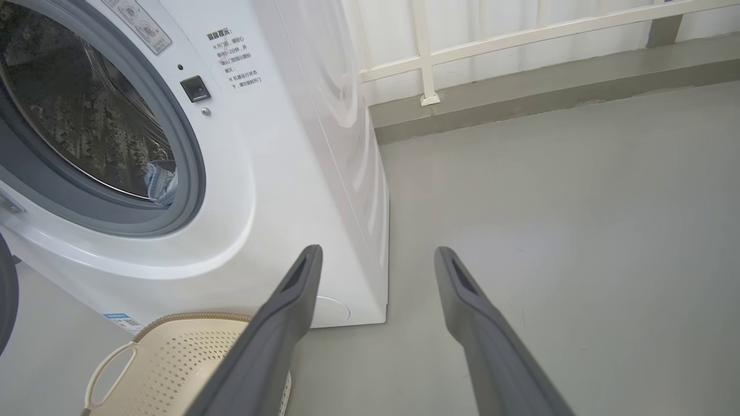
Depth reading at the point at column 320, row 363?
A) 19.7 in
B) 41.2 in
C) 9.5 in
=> A)
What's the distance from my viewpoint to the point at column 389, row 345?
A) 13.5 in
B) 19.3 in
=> B)
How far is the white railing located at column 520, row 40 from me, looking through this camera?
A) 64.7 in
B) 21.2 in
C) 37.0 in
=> C)
